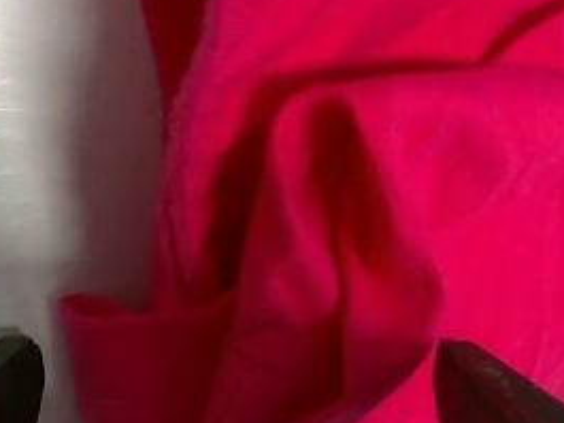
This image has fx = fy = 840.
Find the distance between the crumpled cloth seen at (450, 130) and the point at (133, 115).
Around 0.056 m, point to point.
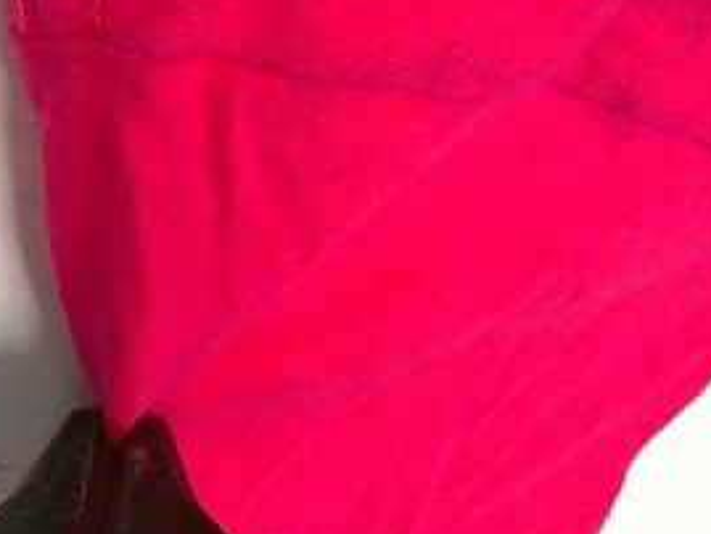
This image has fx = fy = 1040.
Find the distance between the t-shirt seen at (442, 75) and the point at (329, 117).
Around 0.018 m, point to point.
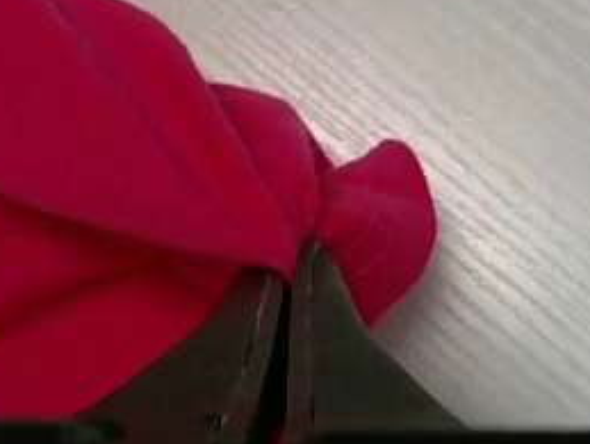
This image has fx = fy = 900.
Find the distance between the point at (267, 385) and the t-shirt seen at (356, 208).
Around 0.083 m, point to point.
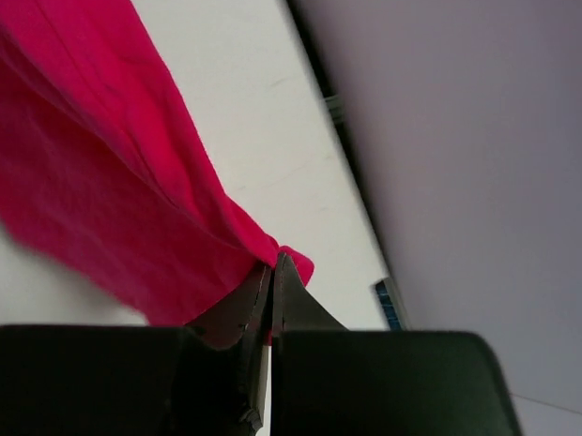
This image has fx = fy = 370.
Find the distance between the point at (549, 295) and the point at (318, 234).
Around 0.291 m, point to point.
